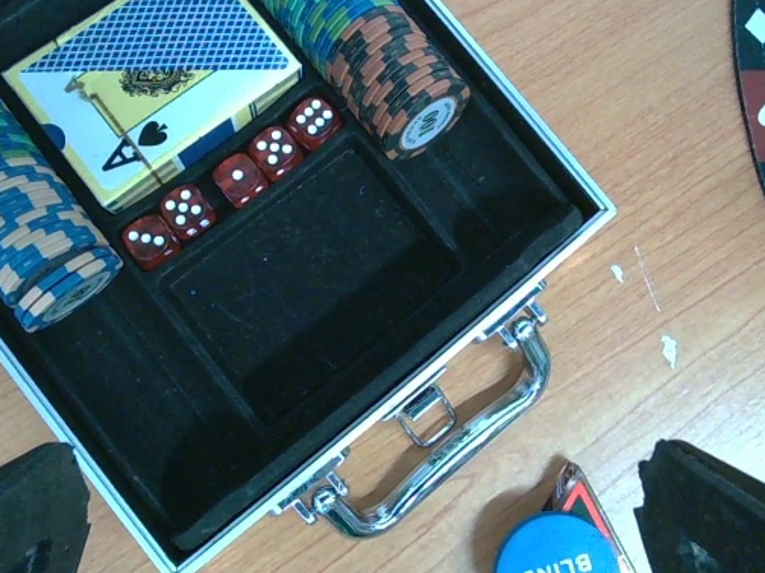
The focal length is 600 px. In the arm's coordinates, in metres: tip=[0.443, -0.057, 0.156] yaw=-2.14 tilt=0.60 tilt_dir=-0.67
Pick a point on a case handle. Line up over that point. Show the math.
Case handle: pixel (362, 525)
Spot straight below the gripper: (339, 416)
Offset right in the image ≈ 0.009 m
Offset up in the image ≈ -0.040 m
Image right, in the arm's axes = (cos(yaw), sin(yaw)) = (cos(-2.14), sin(-2.14)) = (-0.539, -0.842)
Image up, in the arm's axes = (-sin(yaw), cos(yaw)) = (0.842, -0.539)
Move = offset right * image right + offset up * image up = 0.009 * (-0.539, -0.842) + (-0.040) * (0.842, -0.539) = (-0.039, 0.014) m
Goal = tip + move = (0.443, -0.057) + (-0.039, 0.014) = (0.404, -0.043) m
Length of the move = sqrt((-0.039)^2 + 0.014^2) = 0.041 m
Already lined up (within 0.02 m)? 0.041 >= 0.02, so no
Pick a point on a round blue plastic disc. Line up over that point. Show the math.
Round blue plastic disc: pixel (557, 567)
Spot straight below the gripper: (339, 416)
Offset right in the image ≈ 0.082 m
Offset up in the image ≈ -0.058 m
Image right, in the arm's axes = (cos(yaw), sin(yaw)) = (cos(-2.14), sin(-2.14)) = (-0.539, -0.842)
Image up, in the arm's axes = (-sin(yaw), cos(yaw)) = (0.842, -0.539)
Move = offset right * image right + offset up * image up = 0.082 * (-0.539, -0.842) + (-0.058) * (0.842, -0.539) = (-0.093, -0.038) m
Goal = tip + move = (0.443, -0.057) + (-0.093, -0.038) = (0.350, -0.095) m
Length of the move = sqrt((-0.093)^2 + (-0.038)^2) = 0.100 m
Already lined up (within 0.02 m)? 0.100 >= 0.02, so no
